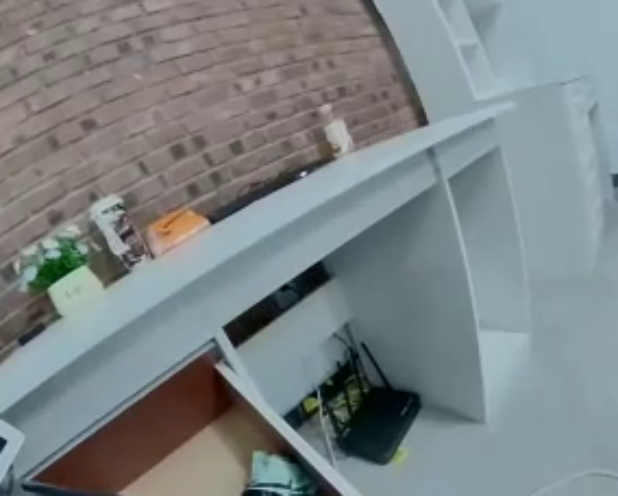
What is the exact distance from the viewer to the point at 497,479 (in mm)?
607

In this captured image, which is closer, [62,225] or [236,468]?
[236,468]

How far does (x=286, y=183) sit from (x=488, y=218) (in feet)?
1.800

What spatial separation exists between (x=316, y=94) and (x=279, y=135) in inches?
9.59

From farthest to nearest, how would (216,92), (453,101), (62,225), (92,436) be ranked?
(453,101) > (216,92) > (62,225) > (92,436)

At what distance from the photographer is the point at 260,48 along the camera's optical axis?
41.88 inches

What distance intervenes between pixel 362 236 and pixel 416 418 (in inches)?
20.78

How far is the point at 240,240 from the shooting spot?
1.104 feet

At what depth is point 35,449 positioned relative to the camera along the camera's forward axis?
7.88 inches

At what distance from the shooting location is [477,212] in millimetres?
901

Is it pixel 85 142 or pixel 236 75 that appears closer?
pixel 85 142

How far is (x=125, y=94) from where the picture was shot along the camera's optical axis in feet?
2.622

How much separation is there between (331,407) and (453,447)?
0.394 metres

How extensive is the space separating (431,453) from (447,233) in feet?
1.771

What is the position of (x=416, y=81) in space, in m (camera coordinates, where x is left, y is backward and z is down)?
(-0.466, -1.426, -0.716)

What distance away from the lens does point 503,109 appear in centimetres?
70.2

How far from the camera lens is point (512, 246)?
86.6 centimetres

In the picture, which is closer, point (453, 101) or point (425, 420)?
point (425, 420)

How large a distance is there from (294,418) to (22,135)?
44.65 inches

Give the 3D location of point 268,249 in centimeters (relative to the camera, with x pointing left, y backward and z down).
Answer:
(4.7, -39.6, 0.0)

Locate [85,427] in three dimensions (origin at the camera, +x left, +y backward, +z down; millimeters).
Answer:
(217, -238, 167)

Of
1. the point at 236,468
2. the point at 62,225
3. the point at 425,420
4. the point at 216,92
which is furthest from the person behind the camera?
the point at 216,92

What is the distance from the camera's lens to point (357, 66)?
1332 mm
